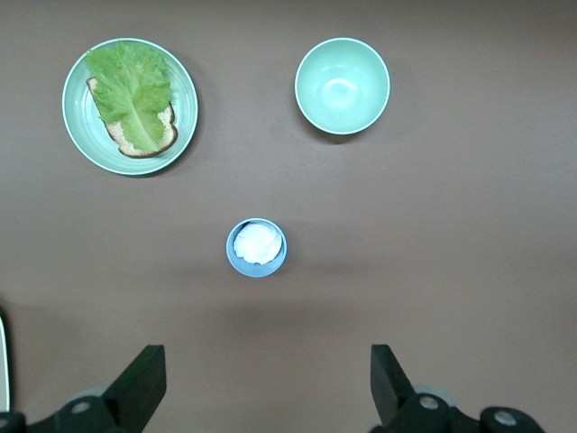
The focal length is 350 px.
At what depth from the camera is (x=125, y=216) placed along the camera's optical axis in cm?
55.3

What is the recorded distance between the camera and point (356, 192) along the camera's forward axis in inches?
21.93

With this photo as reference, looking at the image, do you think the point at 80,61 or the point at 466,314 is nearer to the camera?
the point at 80,61

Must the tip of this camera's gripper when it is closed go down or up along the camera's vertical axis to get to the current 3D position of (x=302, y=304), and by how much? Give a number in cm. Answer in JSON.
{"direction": "down", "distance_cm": 7.5}

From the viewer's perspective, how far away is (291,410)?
23.08 inches

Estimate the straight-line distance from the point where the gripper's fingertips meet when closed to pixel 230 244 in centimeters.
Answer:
37.8

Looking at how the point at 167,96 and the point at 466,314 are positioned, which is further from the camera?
the point at 466,314

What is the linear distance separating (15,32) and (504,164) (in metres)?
0.79

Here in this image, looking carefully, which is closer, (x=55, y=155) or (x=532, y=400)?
(x=55, y=155)

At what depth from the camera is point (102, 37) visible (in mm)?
530

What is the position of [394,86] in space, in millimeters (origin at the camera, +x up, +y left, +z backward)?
(210, -161, -544)

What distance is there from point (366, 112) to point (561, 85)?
0.32 m

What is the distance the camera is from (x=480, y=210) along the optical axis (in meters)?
0.56

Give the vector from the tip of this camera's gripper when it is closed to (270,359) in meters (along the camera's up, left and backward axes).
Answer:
(-0.168, 0.025, -0.413)

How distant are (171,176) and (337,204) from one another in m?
0.27

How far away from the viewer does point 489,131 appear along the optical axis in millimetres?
553

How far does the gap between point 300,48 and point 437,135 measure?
255mm

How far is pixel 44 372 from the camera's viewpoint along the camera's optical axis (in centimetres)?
57.2

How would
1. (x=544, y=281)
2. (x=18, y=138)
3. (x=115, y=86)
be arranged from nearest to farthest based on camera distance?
(x=115, y=86) < (x=18, y=138) < (x=544, y=281)

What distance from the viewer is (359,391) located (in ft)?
1.92

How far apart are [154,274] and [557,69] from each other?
71.8 centimetres

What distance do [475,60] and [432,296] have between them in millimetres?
381

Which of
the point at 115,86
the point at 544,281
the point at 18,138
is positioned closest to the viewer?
the point at 115,86

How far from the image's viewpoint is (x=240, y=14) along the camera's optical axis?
1.742 ft

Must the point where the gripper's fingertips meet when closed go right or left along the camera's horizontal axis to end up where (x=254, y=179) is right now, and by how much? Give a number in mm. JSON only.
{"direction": "left", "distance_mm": 48}

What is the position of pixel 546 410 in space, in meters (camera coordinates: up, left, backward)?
(-0.326, -0.438, -0.596)

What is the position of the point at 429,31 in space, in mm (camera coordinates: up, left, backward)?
(294, -214, -538)
